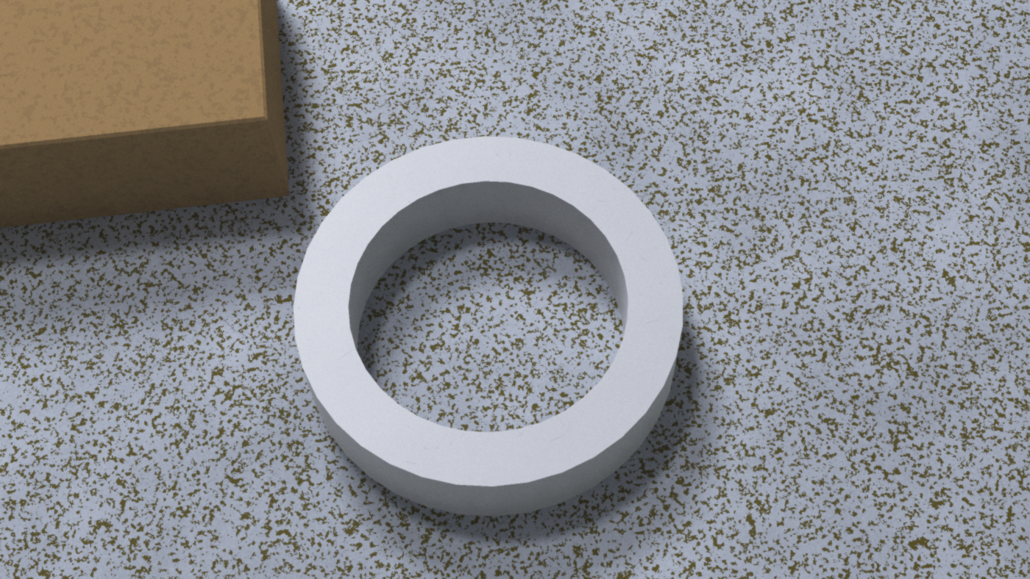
measured depth of the point at x=563, y=380 ... 445 millimeters
the point at x=137, y=217 camera range ... 471 millimeters
3D distance between the point at x=69, y=186 and the point at x=563, y=380 ... 152 millimeters
depth of the point at x=319, y=389 ... 419 millimeters
